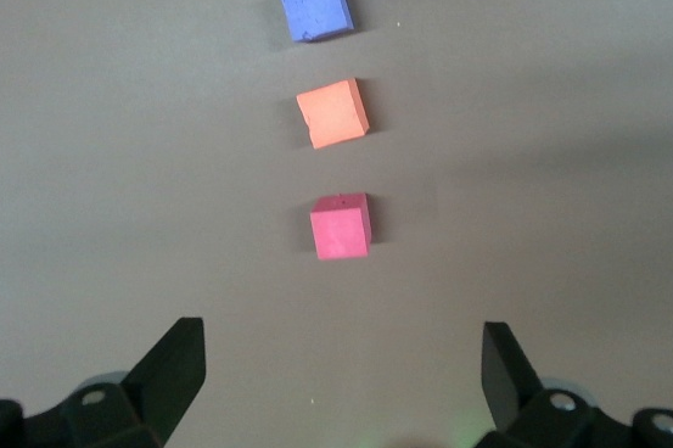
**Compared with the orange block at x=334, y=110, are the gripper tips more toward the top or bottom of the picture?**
bottom

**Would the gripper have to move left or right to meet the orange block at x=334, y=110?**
left

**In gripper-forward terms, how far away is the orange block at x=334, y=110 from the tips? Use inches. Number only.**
14.6

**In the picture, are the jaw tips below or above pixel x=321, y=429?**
above

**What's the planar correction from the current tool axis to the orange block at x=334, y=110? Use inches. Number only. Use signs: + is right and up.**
(-1.4, 3.8)

